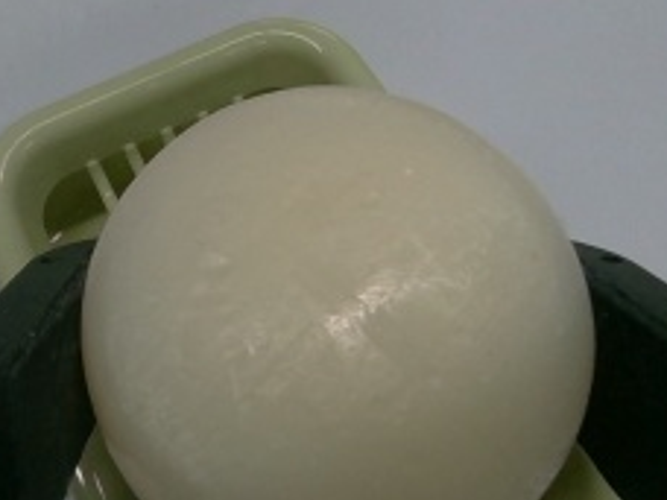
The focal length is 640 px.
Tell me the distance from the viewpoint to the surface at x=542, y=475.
75 millimeters
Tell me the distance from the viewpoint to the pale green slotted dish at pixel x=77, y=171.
131 millimeters
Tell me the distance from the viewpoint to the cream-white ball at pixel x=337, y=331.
68 millimeters
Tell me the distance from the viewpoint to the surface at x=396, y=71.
173 millimeters
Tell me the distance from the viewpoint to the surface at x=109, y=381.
70 millimeters
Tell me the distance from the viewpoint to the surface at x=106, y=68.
165 millimeters
